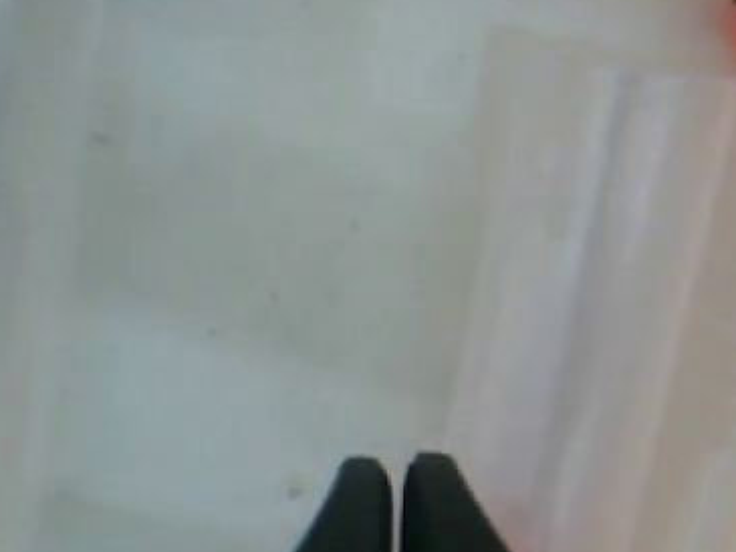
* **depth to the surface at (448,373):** 15.4 cm
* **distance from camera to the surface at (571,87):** 14.1 cm
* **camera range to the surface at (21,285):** 14.5 cm
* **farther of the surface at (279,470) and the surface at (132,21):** the surface at (279,470)
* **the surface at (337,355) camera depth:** 15.2 cm
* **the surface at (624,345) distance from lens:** 15.3 cm
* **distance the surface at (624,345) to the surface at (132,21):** 8.6 cm
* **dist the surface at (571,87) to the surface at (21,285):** 8.4 cm
